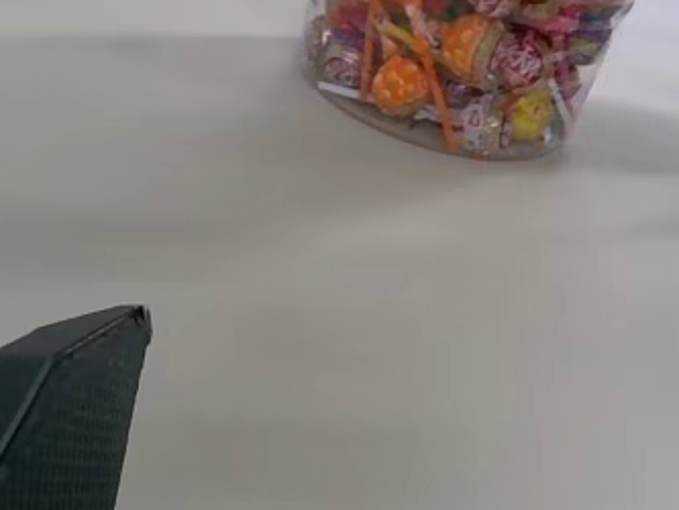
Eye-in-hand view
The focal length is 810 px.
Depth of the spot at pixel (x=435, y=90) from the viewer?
0.308 m
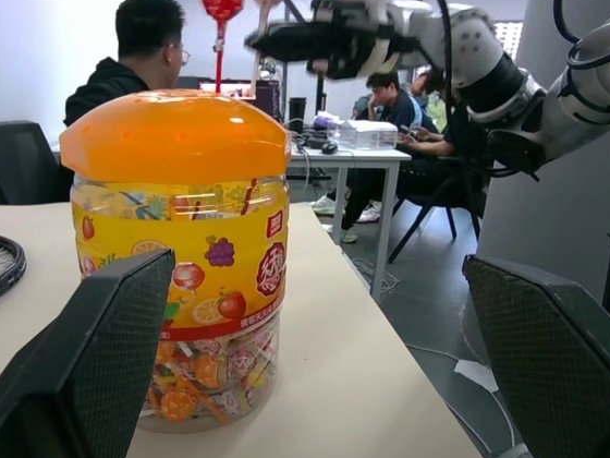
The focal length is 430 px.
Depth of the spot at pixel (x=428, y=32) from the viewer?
0.384 m
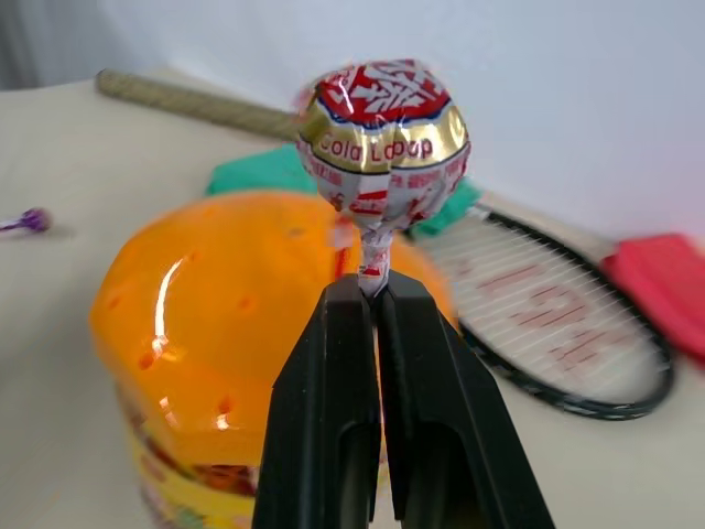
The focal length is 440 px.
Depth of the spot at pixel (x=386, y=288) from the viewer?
0.089 m
